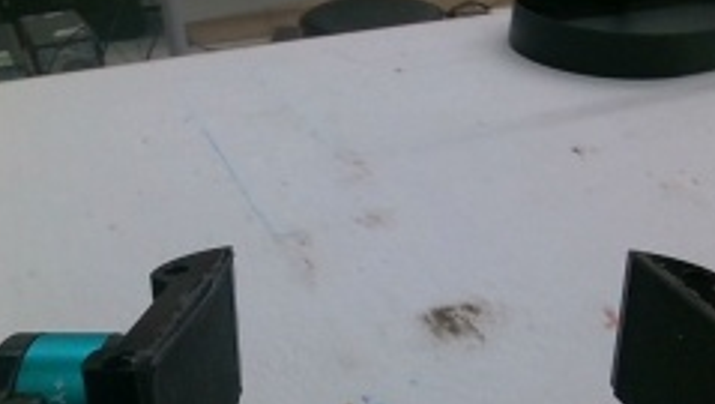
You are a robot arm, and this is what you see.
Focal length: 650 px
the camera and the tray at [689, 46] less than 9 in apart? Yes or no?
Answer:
No.
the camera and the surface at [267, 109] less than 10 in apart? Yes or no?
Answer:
No.
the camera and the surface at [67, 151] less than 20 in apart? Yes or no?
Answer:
Yes.
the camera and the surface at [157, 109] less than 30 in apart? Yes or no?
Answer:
Yes.
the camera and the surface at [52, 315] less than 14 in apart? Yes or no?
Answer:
Yes.
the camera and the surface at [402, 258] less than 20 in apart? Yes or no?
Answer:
Yes.
